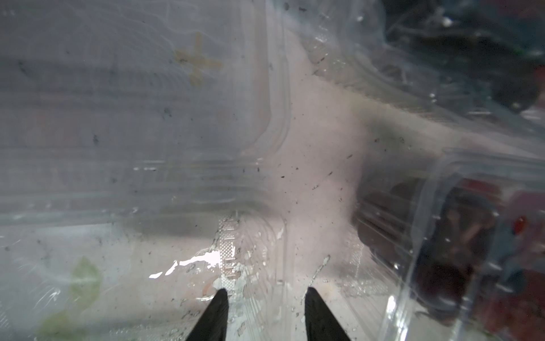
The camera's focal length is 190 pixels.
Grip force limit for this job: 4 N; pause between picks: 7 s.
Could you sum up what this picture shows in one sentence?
A dark two-fingered gripper tip reaches in from the bottom edge over clear plastic containers on a pale, speckled surface, with blurry dark and reddish items inside or behind the containers on the right.

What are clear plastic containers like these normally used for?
Holding or storing things

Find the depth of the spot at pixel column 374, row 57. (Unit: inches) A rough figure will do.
5

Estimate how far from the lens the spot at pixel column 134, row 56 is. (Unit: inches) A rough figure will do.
4

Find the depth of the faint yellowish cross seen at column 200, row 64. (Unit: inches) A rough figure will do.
4

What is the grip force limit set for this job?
4 N

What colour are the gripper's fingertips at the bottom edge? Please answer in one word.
Black

